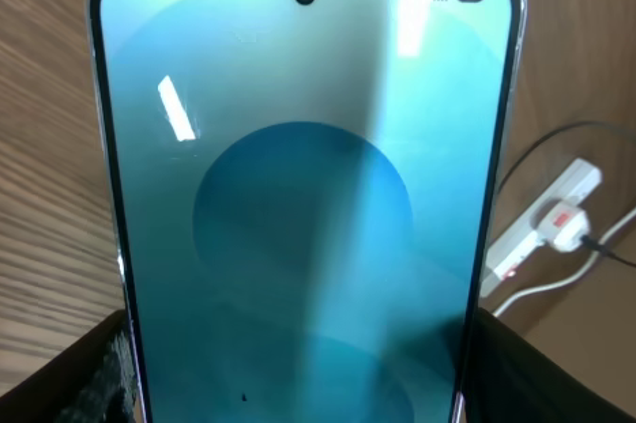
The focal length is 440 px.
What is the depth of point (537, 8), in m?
0.343
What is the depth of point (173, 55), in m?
0.073
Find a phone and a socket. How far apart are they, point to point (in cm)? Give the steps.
Phone: at (304, 71), depth ≈ 7.4 cm
Socket: at (576, 182), depth ≈ 51.7 cm
Offset in the image plane ≈ 32.6 cm
Depth offset = 51.7 - 7.4 = 44.3 cm
Straight-line distance = √(offset in the image plane² + depth offset²) = √(32.6² + 44.3²) = 55.0 cm
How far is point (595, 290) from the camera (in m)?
0.823
